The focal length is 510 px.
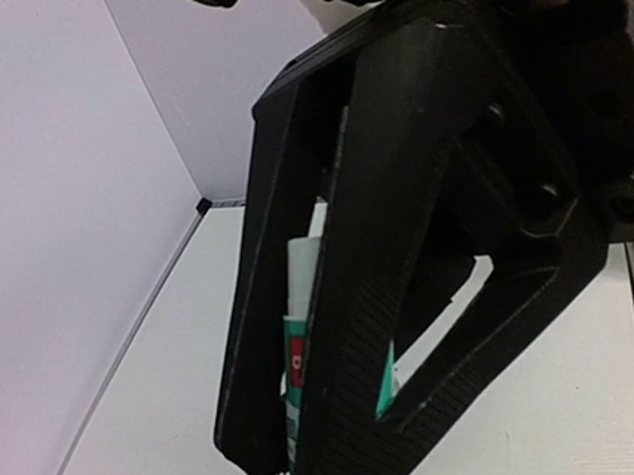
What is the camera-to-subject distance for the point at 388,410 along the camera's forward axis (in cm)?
7.9

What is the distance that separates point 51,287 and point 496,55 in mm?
697

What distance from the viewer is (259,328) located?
3.62 inches

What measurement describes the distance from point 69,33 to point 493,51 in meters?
0.761

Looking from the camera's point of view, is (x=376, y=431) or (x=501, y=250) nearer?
(x=376, y=431)

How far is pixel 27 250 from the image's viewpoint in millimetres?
604

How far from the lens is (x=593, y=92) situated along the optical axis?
0.082 meters

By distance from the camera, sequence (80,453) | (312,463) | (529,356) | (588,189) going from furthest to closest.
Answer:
(80,453) → (529,356) → (588,189) → (312,463)

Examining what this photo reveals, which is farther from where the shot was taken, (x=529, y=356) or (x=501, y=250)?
(x=529, y=356)

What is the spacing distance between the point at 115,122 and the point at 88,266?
234 millimetres

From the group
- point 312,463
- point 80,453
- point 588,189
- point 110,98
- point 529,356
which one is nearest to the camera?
point 312,463

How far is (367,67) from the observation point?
0.085m

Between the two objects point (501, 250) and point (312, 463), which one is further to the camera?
point (501, 250)

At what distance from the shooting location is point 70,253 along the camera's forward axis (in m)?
0.675

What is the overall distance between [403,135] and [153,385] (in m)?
0.678

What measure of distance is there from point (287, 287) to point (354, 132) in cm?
3.2

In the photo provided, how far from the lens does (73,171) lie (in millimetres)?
681

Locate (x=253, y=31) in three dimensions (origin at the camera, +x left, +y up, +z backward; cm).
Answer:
(9.7, 30.4, -70.5)

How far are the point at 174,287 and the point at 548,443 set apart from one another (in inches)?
23.78

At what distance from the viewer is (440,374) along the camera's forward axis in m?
0.084

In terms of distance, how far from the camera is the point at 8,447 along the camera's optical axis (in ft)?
1.763

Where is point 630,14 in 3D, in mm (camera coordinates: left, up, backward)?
(-54, 40, -70)

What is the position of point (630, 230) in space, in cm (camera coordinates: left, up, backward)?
(-6.7, 0.2, -9.4)
